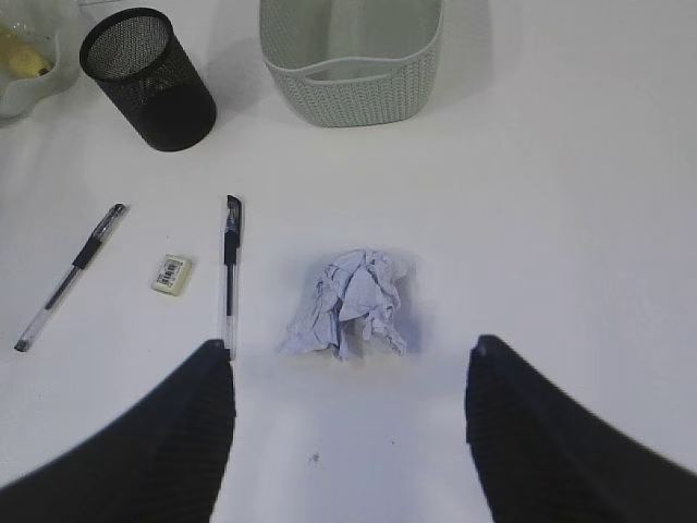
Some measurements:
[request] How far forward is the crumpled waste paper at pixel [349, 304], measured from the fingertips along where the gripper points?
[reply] The crumpled waste paper at pixel [349, 304] lies ahead of the gripper tips, along the gripper axis, by 9.2 inches.
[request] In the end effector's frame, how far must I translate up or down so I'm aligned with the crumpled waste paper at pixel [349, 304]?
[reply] The up/down move of the end effector in its own frame that lines it up with the crumpled waste paper at pixel [349, 304] is 5.1 inches down.
